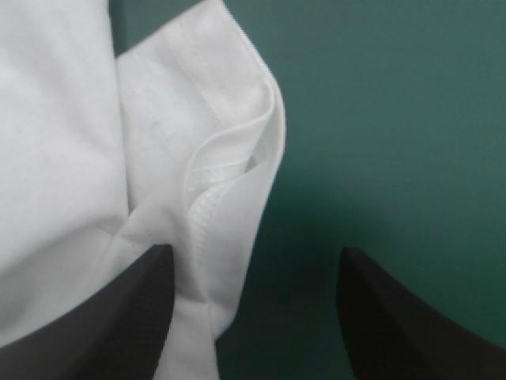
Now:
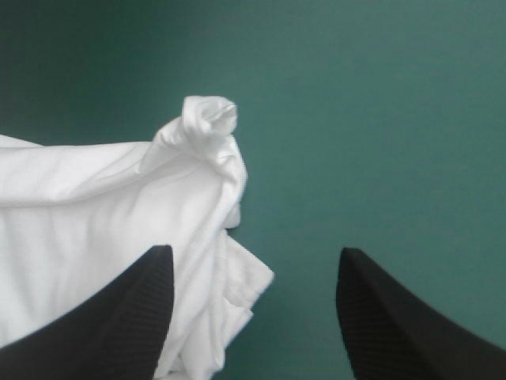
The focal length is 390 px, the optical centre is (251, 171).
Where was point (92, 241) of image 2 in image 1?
out of view
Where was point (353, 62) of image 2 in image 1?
out of view
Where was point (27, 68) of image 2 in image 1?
out of view
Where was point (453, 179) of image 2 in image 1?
out of view
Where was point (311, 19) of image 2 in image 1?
out of view
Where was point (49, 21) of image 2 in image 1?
out of view
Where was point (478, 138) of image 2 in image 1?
out of view
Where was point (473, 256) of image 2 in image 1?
out of view
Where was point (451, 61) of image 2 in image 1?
out of view
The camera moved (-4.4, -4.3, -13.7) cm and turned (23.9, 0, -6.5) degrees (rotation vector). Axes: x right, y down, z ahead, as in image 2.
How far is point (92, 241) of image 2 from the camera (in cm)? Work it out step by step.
Match in image 1: out of view, so can't triangulate
Estimated depth: about 24.2 cm
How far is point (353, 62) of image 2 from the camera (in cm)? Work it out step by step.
Match in image 1: out of view, so can't triangulate
Estimated depth: about 30.1 cm
